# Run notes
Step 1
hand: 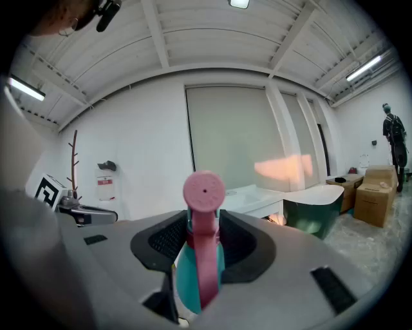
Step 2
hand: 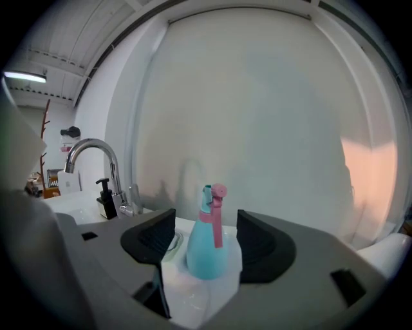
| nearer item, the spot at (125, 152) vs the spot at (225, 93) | the spot at (225, 93) |
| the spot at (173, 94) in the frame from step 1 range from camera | 1.26 m |
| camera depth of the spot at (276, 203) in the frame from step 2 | 0.30 m |
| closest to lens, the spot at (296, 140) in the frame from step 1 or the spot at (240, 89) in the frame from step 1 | the spot at (296, 140) in the frame from step 1 |
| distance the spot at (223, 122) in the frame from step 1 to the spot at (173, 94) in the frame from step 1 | 0.87 m |
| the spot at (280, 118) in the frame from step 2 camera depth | 0.29 m |
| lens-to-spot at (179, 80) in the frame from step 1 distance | 1.31 m |
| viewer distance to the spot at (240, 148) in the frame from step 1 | 1.37 m |
